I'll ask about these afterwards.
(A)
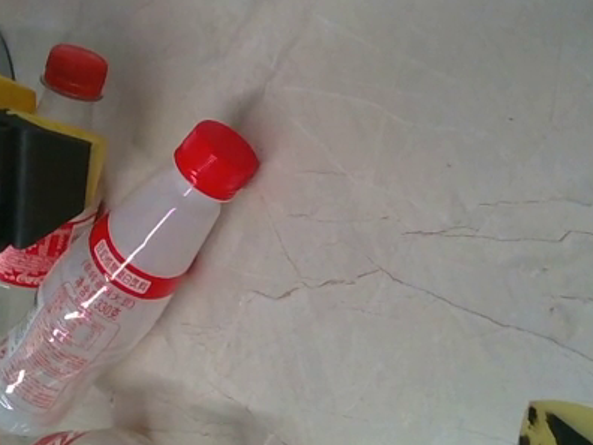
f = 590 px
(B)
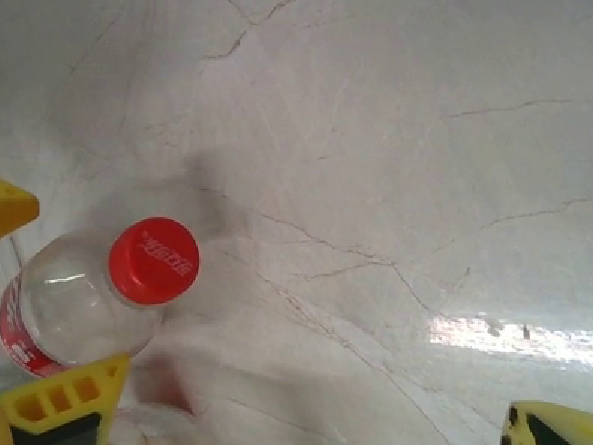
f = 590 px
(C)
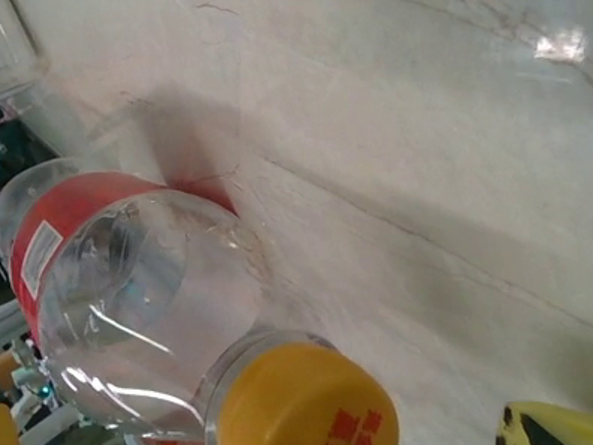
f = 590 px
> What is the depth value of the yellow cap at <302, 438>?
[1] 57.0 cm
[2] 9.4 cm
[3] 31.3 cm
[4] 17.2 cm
[2]
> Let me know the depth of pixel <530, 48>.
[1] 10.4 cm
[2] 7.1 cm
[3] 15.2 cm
[2]
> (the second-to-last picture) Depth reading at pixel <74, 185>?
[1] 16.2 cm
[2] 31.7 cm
[2]
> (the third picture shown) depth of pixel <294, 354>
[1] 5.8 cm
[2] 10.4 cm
[2]
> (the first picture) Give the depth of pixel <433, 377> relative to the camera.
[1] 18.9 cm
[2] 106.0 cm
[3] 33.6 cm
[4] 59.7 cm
[1]
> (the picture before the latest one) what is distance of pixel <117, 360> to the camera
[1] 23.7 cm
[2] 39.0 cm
[1]
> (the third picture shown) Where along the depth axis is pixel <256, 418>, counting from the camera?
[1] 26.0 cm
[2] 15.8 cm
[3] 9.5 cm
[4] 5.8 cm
[3]
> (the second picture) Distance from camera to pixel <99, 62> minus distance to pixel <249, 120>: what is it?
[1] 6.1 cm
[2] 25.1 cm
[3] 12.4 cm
[1]
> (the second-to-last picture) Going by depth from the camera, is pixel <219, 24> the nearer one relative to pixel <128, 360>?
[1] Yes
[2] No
[1]
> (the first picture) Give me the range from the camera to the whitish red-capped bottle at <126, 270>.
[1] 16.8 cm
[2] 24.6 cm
[2]
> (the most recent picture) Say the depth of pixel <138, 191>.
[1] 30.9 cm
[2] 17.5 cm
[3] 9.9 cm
[2]
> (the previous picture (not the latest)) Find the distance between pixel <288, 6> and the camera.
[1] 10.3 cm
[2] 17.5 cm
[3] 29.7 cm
[2]
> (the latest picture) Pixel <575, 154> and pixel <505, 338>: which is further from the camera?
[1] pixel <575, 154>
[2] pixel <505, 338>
[2]
